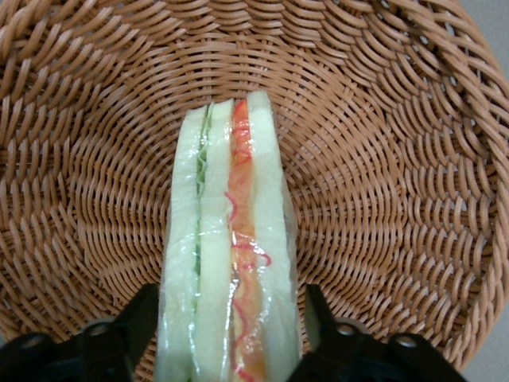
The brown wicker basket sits 17 centimeters from the camera.
